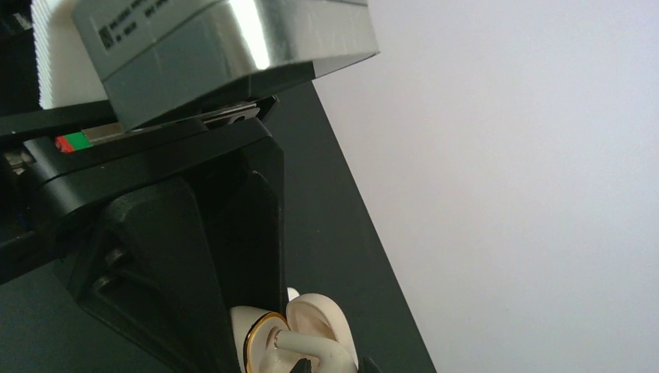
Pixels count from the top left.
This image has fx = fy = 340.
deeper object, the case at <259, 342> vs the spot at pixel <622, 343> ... the spot at pixel <622, 343>
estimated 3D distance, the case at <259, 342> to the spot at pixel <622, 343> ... 70.1cm
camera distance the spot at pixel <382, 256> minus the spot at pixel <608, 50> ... 24.4cm
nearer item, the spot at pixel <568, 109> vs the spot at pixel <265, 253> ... the spot at pixel <265, 253>
